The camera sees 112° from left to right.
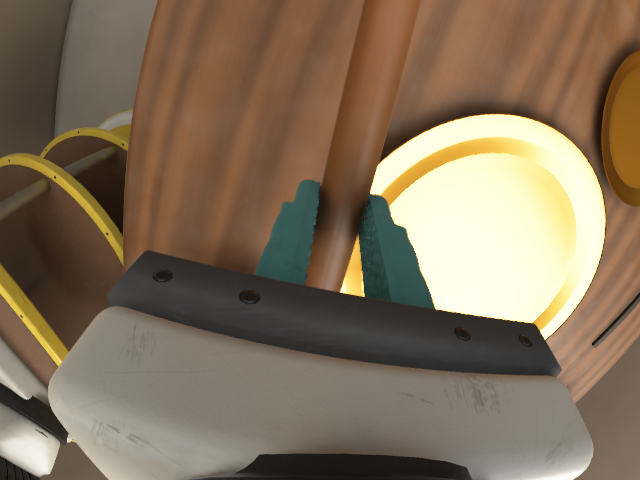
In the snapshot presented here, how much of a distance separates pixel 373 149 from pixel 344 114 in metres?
0.021

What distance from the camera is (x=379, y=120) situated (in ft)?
0.466

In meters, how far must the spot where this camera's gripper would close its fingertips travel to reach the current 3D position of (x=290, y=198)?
0.145

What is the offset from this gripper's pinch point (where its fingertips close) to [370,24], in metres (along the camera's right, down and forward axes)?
(0.011, -0.076, -0.062)

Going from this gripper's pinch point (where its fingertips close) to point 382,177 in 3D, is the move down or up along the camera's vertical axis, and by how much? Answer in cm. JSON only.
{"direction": "up", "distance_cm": 3.8}

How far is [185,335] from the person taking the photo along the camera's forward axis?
5.5 cm

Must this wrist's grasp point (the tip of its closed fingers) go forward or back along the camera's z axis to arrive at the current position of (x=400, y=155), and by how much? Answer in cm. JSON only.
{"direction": "forward", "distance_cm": 9.5}

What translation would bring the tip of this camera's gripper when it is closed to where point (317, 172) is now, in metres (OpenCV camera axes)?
(-0.014, -0.045, 0.124)

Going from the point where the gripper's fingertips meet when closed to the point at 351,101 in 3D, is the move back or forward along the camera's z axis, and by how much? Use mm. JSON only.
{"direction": "back", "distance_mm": 44}

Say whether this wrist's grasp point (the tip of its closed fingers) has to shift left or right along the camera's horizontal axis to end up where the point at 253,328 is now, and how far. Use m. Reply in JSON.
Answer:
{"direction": "left", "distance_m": 0.024}

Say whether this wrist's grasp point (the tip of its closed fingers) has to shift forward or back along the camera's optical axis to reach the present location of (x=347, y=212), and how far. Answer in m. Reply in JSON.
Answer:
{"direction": "back", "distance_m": 0.021}

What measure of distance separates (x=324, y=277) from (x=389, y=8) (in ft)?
0.463

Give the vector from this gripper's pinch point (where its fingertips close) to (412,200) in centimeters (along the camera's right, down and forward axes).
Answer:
(7.9, -2.0, 12.7)

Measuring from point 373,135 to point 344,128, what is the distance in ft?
0.045

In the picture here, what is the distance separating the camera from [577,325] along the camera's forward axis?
0.392 meters

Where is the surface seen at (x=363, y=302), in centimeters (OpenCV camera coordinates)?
(1.0, 1.5, 7.6)

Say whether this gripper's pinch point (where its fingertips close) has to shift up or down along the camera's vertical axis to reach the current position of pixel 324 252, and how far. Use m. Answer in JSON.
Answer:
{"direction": "down", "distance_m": 0.025}

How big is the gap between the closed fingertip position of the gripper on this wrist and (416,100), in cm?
15.7

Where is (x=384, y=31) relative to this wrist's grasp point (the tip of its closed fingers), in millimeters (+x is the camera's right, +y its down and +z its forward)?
(17, -72, -63)

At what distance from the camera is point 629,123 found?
243 millimetres
